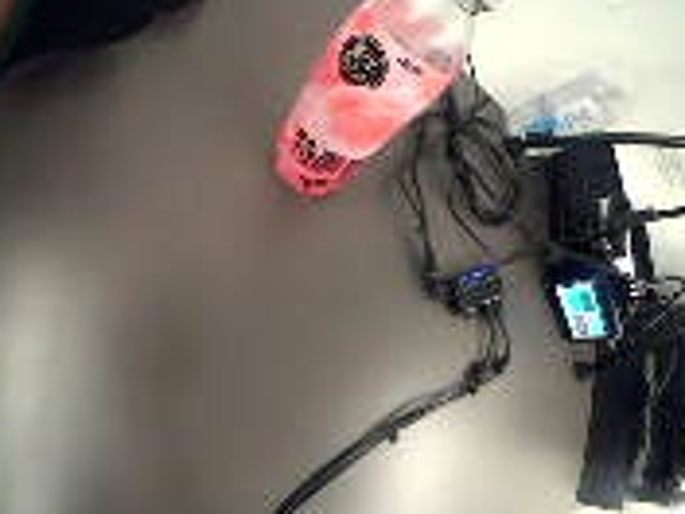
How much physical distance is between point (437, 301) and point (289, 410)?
18.5 centimetres

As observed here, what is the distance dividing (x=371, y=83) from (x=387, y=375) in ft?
0.737

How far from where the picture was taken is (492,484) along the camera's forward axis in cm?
26.2

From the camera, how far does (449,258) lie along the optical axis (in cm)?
32.5

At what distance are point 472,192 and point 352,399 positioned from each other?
28.4 cm

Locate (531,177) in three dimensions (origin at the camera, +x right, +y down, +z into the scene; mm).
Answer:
(339, -164, 475)

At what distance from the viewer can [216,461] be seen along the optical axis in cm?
17.1

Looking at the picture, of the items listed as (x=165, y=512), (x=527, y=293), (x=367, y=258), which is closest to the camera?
(x=165, y=512)

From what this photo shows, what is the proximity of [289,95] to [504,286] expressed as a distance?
348 millimetres

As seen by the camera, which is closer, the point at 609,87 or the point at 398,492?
the point at 398,492

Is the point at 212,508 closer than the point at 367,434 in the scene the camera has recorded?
Yes

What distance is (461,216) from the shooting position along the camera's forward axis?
0.354 metres

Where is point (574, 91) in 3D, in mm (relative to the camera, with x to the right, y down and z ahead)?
(371, -311, 378)

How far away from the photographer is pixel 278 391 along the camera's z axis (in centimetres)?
20.7

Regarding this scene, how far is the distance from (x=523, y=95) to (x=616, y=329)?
0.453m

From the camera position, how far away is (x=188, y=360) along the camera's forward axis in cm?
18.9

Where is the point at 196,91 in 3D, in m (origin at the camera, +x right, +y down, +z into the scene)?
(-0.139, -0.158, 0.250)

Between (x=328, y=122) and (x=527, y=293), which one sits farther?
(x=527, y=293)

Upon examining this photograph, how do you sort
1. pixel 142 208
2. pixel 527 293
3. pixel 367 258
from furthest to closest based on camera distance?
pixel 527 293
pixel 367 258
pixel 142 208

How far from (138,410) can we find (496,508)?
41.3cm

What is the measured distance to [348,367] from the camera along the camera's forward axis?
0.777ft

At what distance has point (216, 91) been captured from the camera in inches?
10.17

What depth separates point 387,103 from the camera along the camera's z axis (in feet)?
0.473
